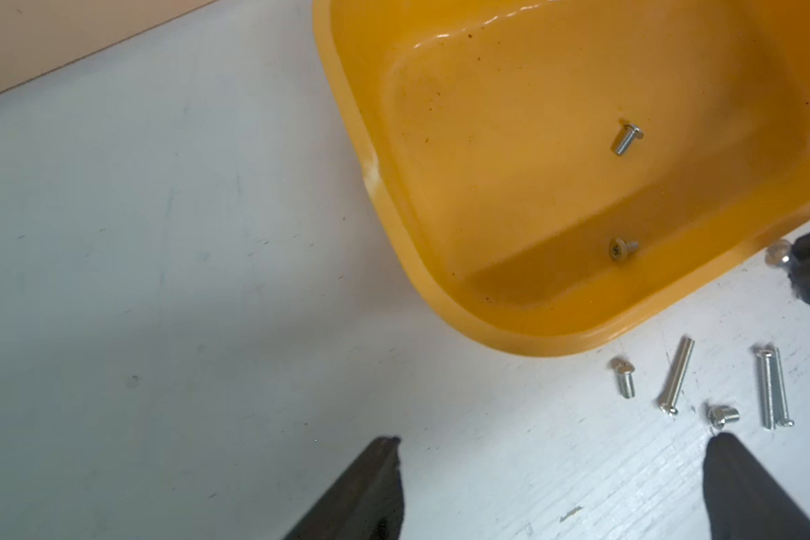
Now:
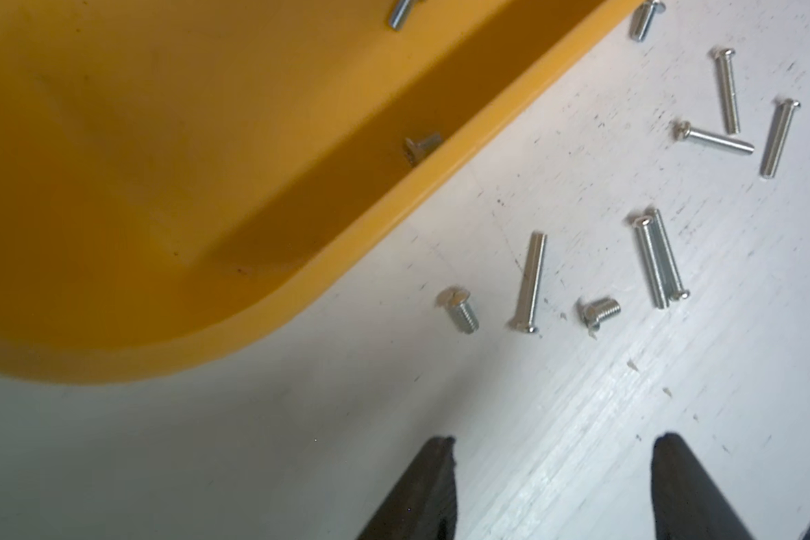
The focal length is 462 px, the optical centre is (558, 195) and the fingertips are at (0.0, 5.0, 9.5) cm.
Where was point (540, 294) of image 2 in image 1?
[681, 385]
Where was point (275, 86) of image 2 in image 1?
[536, 176]
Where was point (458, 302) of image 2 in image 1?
[624, 371]
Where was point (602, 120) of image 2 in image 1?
[744, 267]
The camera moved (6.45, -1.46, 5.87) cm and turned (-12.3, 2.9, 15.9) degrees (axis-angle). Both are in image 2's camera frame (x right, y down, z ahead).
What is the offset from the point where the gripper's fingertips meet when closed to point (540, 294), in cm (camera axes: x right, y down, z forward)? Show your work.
Match in image 1: (681, 385)
Lens distortion: small
With the camera's turn undone = (681, 385) rotated by (12.3, -2.9, -15.9) degrees = (682, 242)
Disparity in x = 682 - 540 = 142 px
Pixels from centre = 682 - 558 = 124 px
Depth = (focal length * move right - pixels from centre * move ahead) / disparity = (462 * 6.45 - 124 * 5.87) / 142 = (2979.9 - 727.88) / 142 = 2252.02 / 142 = 15.9 cm
Right of the camera ≈ -0.6 cm
Down from the camera ≈ 3.2 cm
From the fingertips = (right, down, depth) - fingertips = (-0.6, 3.2, 15.9) - (0.0, 5.0, 9.5) = (-0.6, -1.8, 6.4) cm
Would the fingertips close on that exact spot? no
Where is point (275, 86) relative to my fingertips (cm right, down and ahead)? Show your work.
Match in image 1: (536, 176)
Lens distortion: small
With the camera's turn undone = (536, 176) rotated by (12.3, -2.9, -15.9) degrees = (493, 86)
Disparity in x = 493 - 275 = 218 px
Pixels from centre = 493 - 558 = -65 px
Depth = (focal length * move right - pixels from centre * move ahead) / disparity = (462 * 6.45 - (-65) * 5.87) / 218 = (2979.9 - (-381.55)) / 218 = 3361.45 / 218 = 15.4 cm
Right of the camera ≈ -9.5 cm
Down from the camera ≈ -3.4 cm
From the fingertips = (right, down, depth) - fingertips = (-9.5, -3.4, 15.4) - (0.0, 5.0, 9.5) = (-9.5, -8.4, 5.9) cm
Would the fingertips close on that exact spot? no
